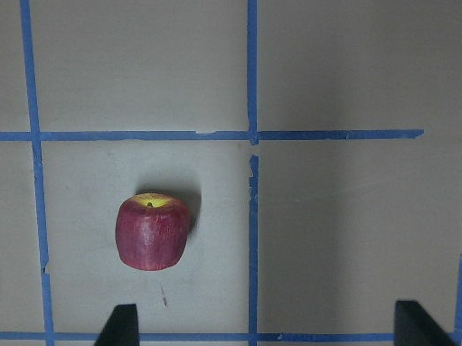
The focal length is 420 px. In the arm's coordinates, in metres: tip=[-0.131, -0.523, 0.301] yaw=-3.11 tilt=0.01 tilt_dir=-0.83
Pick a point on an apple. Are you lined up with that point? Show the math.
Apple: at (153, 221)
Where the gripper would land: (246, 182)
Gap right in the picture: about -0.092 m
Gap up in the picture: about -0.025 m
Picture right, in the arm's axes = (cos(yaw), sin(yaw)) = (cos(-3.11), sin(-3.11)) = (-1.000, -0.032)
Picture up, in the arm's axes = (-sin(yaw), cos(yaw)) = (0.032, -1.000)
Move = gap right * picture right + gap up * picture up = -0.092 * (-1.000, -0.032) + (-0.025) * (0.032, -1.000) = (0.091, 0.028) m
Target = tip + move = (-0.131, -0.523) + (0.091, 0.028) = (-0.040, -0.495) m
Length of the move = sqrt(0.091^2 + 0.028^2) = 0.095 m
Lined up (within 0.02 m)? 0.095 >= 0.02, so no
